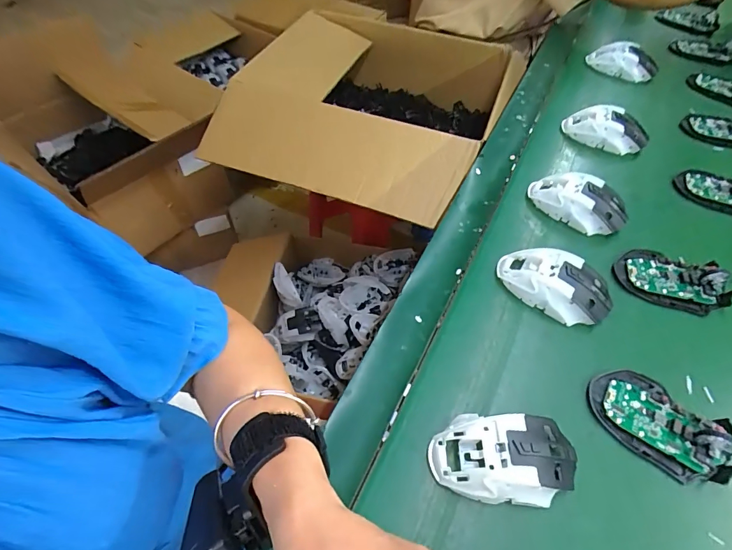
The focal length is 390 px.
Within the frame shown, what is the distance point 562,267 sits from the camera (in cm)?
40.5

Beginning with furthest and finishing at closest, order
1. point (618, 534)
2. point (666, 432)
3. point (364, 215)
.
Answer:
point (364, 215)
point (666, 432)
point (618, 534)

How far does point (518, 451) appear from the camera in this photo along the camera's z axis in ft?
0.992

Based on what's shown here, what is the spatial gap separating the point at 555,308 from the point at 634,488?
0.547 feet

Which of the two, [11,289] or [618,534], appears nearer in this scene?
[11,289]

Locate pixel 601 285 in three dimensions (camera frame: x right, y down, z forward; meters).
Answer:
(0.248, 0.011, 0.411)

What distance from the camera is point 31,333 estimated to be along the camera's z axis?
0.175m

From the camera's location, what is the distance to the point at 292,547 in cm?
16.5

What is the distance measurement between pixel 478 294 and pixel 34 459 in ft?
1.259

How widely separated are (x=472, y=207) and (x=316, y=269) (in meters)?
0.535

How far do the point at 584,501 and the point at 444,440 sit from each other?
0.401ft

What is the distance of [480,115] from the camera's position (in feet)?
3.168

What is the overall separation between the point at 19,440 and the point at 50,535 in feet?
0.175

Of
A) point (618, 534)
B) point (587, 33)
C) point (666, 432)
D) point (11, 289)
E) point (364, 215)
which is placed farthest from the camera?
point (364, 215)

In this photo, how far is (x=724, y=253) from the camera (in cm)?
47.0

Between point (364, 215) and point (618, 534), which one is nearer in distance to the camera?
point (618, 534)

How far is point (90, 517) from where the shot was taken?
0.697 feet

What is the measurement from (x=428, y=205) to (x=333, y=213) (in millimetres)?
864

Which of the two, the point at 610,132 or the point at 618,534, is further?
the point at 610,132

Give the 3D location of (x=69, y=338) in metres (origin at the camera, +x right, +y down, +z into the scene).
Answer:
(-0.142, 0.030, 0.187)

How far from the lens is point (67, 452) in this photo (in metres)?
0.201

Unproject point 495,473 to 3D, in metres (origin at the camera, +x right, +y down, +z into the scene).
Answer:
(0.099, 0.152, 0.299)

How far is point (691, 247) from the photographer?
471 mm
